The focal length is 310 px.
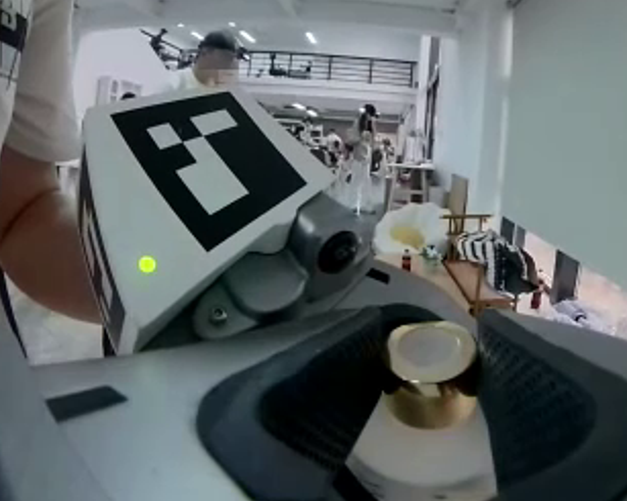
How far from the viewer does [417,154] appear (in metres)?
3.803

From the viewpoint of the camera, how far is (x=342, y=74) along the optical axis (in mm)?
4046

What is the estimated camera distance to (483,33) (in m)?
1.862

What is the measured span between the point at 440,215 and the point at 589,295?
1690mm

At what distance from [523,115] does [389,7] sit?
216.2 centimetres

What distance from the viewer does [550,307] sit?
1387 mm

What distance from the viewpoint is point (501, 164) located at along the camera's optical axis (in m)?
2.092

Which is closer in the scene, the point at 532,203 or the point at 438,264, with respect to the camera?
the point at 532,203

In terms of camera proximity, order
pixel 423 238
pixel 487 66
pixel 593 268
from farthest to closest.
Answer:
pixel 423 238
pixel 487 66
pixel 593 268

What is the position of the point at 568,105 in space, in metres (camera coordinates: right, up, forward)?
(1.303, 0.708, 1.100)

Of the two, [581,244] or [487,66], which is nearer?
[581,244]

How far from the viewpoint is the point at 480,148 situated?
2.116m

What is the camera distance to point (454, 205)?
2.960 metres

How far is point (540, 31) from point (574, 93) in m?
0.658

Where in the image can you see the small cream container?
(427, 469)

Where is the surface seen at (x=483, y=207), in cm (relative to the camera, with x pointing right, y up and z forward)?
(137.2, 30.3, 227.3)

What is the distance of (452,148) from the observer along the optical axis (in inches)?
118.02

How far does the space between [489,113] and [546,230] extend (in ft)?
3.738
